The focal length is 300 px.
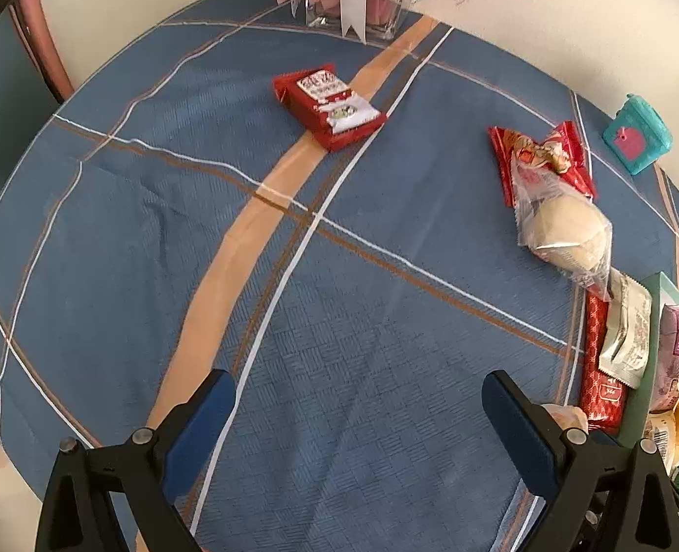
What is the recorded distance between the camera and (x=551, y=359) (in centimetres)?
15.7

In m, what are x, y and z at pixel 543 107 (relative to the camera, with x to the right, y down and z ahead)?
(0.225, -0.193, 0.241)

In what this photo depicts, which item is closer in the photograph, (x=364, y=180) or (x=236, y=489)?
(x=236, y=489)

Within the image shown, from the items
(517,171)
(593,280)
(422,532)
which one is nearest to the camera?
(422,532)

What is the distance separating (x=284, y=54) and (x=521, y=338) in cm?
32.3

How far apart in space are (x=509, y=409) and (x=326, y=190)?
0.516 feet

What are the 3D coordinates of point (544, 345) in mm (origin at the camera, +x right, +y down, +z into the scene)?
(133, 45, 160)

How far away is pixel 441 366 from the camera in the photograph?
6.05 inches

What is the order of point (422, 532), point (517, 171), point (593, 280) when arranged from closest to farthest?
point (422, 532) → point (593, 280) → point (517, 171)

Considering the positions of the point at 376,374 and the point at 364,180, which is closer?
the point at 376,374

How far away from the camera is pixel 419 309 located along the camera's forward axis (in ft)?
0.537

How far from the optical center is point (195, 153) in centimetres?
19.1

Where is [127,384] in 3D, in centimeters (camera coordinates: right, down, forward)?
(-12.7, 6.2, 13.8)

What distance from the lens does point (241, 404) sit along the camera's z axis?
0.141 meters

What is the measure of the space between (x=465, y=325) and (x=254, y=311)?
4.68 inches

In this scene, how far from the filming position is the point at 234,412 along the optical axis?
13.9cm

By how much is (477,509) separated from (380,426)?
85 mm

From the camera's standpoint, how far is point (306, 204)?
7.14 inches

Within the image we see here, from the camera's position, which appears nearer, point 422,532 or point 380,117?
point 422,532

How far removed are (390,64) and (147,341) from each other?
0.305 meters

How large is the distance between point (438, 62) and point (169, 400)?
37.2cm

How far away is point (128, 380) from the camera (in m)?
0.139

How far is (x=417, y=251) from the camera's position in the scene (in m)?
0.175
